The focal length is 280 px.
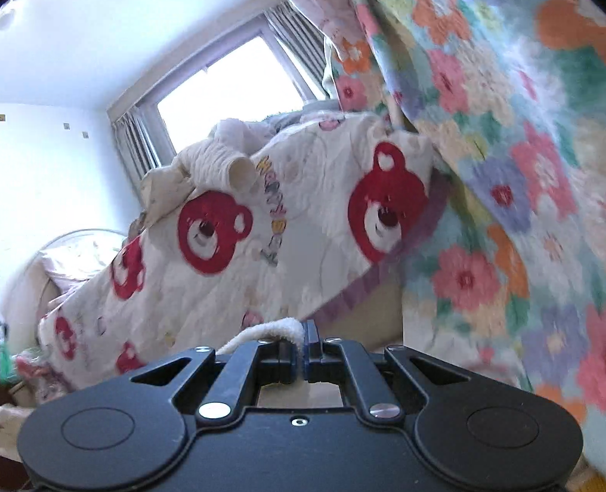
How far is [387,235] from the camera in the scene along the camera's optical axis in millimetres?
597

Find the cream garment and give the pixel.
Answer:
(266, 331)

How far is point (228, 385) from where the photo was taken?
6.5 cm

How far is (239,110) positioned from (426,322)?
8.534 ft

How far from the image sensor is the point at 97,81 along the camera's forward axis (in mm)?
2066

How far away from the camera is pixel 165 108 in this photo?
8.626 ft

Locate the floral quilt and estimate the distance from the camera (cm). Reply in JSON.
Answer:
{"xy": [513, 207], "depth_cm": 41.8}

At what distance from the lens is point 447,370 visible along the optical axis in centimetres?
7.0

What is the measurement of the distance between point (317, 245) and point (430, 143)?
346 mm

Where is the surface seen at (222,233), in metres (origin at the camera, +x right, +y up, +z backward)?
(-0.205, 0.032, -0.715)

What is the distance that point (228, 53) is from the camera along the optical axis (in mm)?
2434

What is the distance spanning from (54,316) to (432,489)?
1455mm

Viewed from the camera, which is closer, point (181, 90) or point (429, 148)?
point (429, 148)

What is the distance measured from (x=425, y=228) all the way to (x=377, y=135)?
22.9 centimetres

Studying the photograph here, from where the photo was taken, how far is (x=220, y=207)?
712 millimetres

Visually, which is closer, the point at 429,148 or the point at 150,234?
the point at 429,148

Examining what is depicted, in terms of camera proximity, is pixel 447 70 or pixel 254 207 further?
pixel 254 207

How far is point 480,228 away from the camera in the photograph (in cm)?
54.9

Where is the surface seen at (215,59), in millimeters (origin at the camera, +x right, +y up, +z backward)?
(-887, 1952, -2427)
